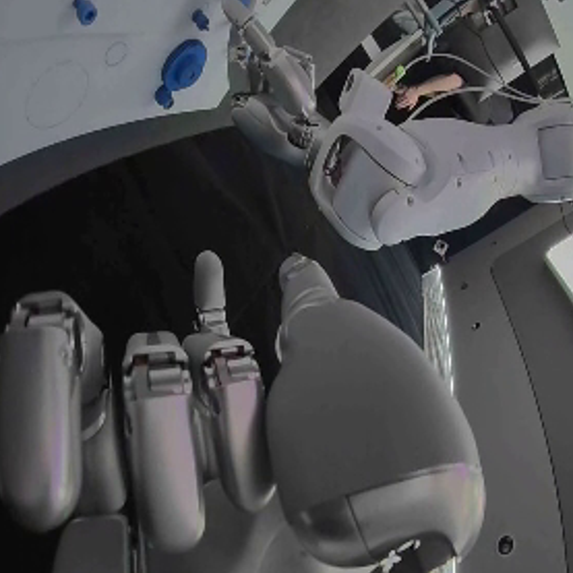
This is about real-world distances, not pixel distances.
1. Can you estimate how far the spot at pixel column 232, row 189 is from the spot at pixel column 495, row 528?
That's roughly 161.7 cm.
2. how far apart the spot at pixel column 503, row 445 and the spot at pixel column 329, row 249
About 127.2 cm.
3. What depth does the camera see the spot at pixel column 520, row 327 at?
Maybe 153.1 cm.
4. The spot at pixel column 495, row 528 nearer to the lens than the spot at pixel column 391, row 303?
yep
